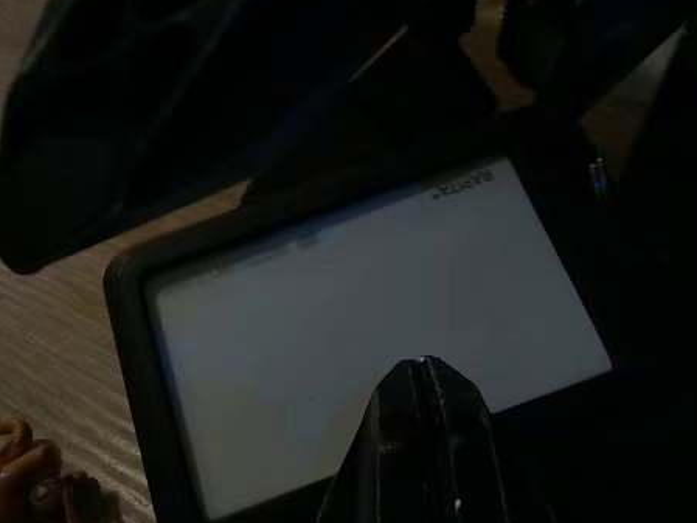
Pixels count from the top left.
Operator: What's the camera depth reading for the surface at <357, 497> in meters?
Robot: roughly 0.070 meters
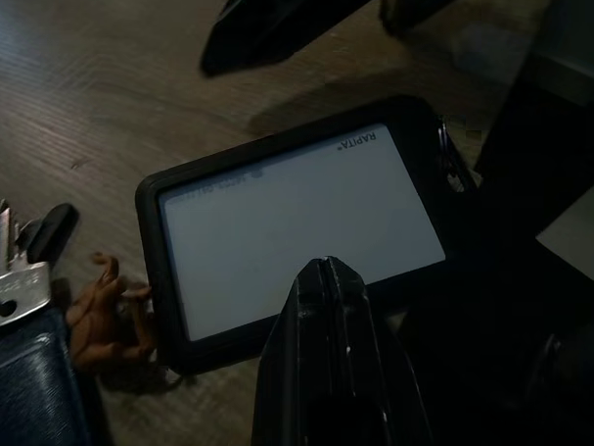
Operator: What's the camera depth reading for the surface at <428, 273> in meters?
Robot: roughly 0.116 meters
